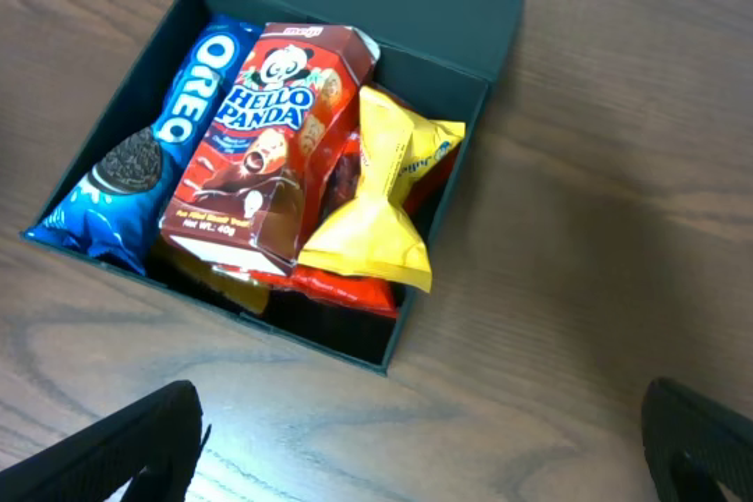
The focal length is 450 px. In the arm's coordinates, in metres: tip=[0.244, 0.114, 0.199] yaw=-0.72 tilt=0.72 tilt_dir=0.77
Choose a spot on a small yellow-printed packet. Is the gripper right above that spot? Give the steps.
Small yellow-printed packet: at (367, 243)
Going straight down, the gripper lands at: (391, 394)
Gap right in the image ≈ -0.015 m
Gap up in the image ≈ 0.070 m
Image right, in the arm's axes = (cos(yaw), sin(yaw)) = (cos(-0.72), sin(-0.72)) = (0.752, -0.659)
Image up, in the arm's axes = (-sin(yaw), cos(yaw)) = (0.659, 0.752)
Move = gap right × image right + gap up × image up = -0.015 × (0.752, -0.659) + 0.070 × (0.659, 0.752) = (0.035, 0.063) m
Target = tip + move = (0.244, 0.114) + (0.035, 0.063) = (0.279, 0.177) m
Length of the move = √(0.035² + 0.063²) = 0.072 m
Lined up (within 0.02 m)? 0.072 ≥ 0.02, so no
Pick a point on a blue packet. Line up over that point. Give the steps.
Blue packet: at (101, 223)
Going straight down, the gripper lands at: (391, 394)
Gap right in the image ≈ -0.144 m
Gap up in the image ≈ 0.080 m
Image right, in the arm's axes = (cos(yaw), sin(yaw)) = (cos(-0.72), sin(-0.72)) = (0.752, -0.659)
Image up, in the arm's axes = (-sin(yaw), cos(yaw)) = (0.659, 0.752)
Move = gap right × image right + gap up × image up = -0.144 × (0.752, -0.659) + 0.080 × (0.659, 0.752) = (-0.056, 0.155) m
Target = tip + move = (0.244, 0.114) + (-0.056, 0.155) = (0.188, 0.269) m
Length of the move = √((-0.056)² + 0.155²) = 0.165 m
Lined up before the move (within 0.02 m)? 0.165 ≥ 0.02, so no
